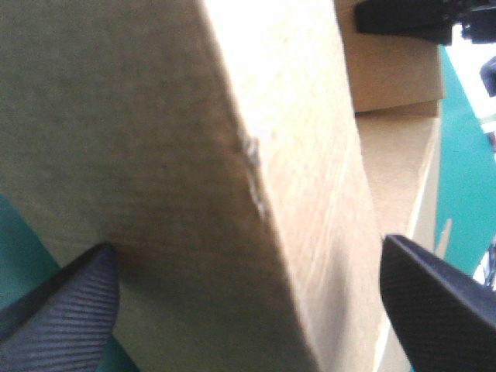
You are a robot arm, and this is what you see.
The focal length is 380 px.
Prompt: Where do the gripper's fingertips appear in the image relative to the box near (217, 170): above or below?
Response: Below

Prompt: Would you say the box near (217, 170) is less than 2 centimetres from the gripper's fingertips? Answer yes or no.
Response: No

